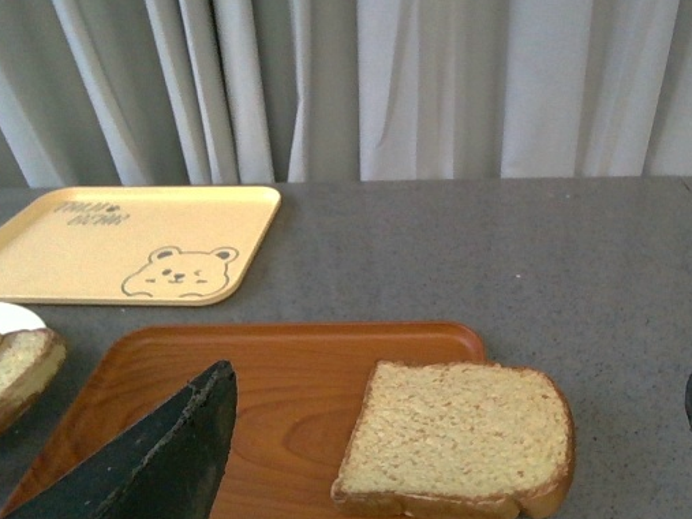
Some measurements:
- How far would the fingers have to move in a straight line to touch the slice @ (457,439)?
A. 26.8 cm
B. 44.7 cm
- A
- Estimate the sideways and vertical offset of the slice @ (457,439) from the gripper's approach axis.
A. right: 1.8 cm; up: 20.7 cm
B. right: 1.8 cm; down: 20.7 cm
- B
